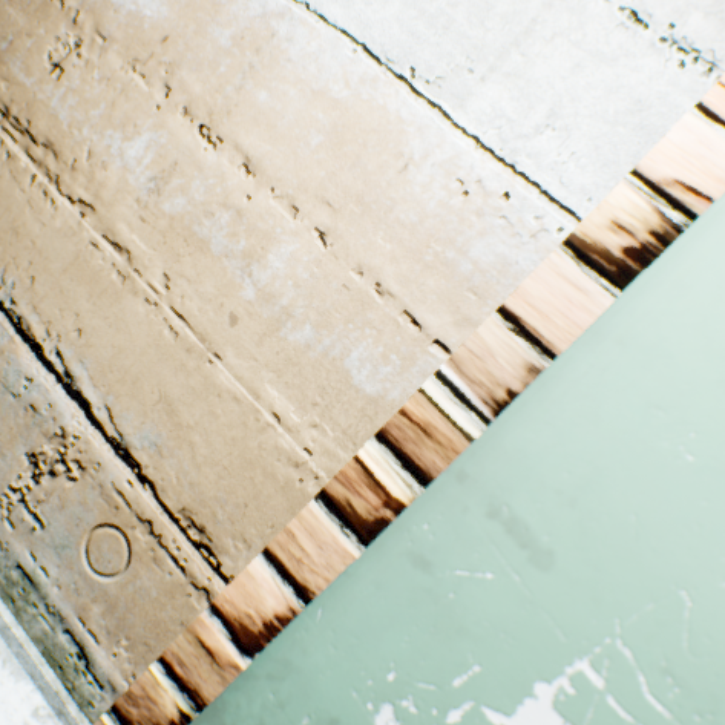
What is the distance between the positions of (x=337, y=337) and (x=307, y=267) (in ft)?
0.52

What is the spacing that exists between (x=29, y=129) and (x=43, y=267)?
344 millimetres

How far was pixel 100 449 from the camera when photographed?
41.6 inches

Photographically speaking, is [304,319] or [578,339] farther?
[304,319]

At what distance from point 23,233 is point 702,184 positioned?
131cm

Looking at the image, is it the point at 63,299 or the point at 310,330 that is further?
the point at 63,299

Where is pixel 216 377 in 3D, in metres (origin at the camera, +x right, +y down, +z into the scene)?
(-0.31, 0.03, 1.02)

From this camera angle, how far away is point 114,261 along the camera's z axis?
41.7 inches

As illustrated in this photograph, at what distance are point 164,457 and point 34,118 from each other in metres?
0.87

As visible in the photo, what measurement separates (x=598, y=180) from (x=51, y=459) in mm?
1271

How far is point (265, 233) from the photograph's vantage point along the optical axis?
100cm

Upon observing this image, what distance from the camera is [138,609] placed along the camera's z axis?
3.40 ft

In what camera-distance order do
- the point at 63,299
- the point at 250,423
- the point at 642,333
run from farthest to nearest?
the point at 63,299, the point at 250,423, the point at 642,333

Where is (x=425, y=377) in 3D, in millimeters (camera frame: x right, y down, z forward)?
(117, 27, 952)

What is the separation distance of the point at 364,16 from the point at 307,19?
12 cm

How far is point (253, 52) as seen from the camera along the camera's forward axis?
3.33 feet

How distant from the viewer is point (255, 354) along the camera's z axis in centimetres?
100

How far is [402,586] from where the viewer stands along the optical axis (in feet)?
1.99

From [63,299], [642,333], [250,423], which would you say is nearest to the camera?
[642,333]

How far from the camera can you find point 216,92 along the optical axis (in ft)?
3.37

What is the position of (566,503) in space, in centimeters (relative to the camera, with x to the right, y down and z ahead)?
(22, 15, 57)

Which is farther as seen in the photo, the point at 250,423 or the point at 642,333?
the point at 250,423

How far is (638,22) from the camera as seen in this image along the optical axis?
2.96 feet
